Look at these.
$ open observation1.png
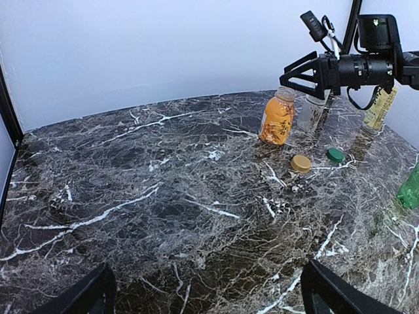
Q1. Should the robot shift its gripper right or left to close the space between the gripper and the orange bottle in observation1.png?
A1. Right

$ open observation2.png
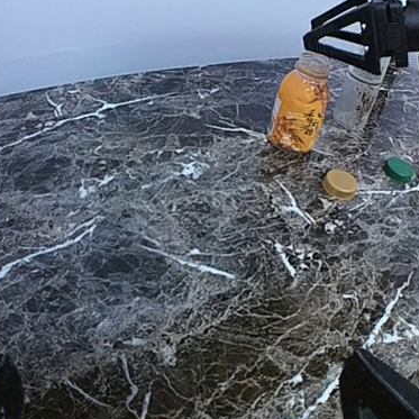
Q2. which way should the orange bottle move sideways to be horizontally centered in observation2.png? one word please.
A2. Left

